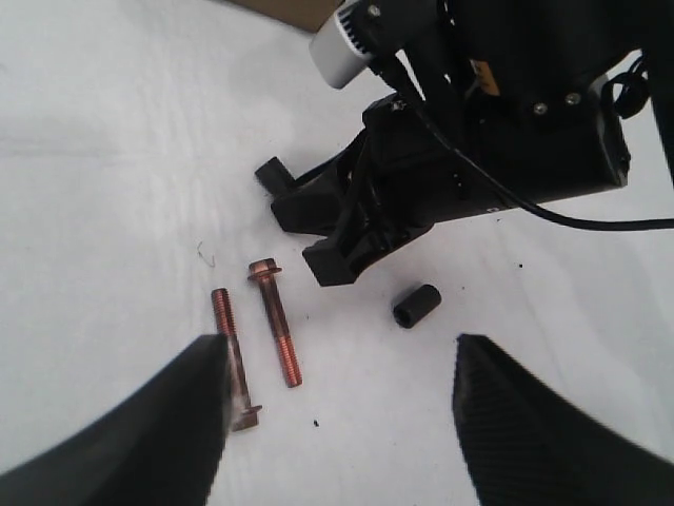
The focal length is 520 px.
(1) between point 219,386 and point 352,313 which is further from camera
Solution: point 352,313
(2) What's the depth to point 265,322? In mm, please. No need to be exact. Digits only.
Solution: 305
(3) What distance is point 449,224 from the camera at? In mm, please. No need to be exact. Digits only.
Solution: 421
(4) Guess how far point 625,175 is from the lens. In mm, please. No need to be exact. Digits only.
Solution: 202
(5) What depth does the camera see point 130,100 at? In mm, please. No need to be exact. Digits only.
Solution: 303
